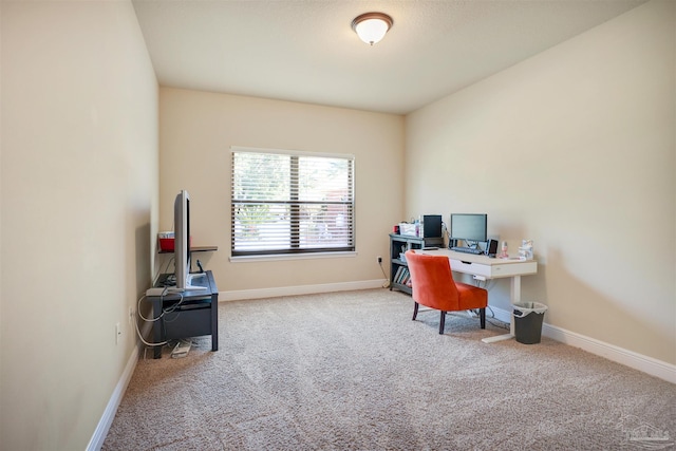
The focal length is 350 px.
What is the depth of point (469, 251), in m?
3.865
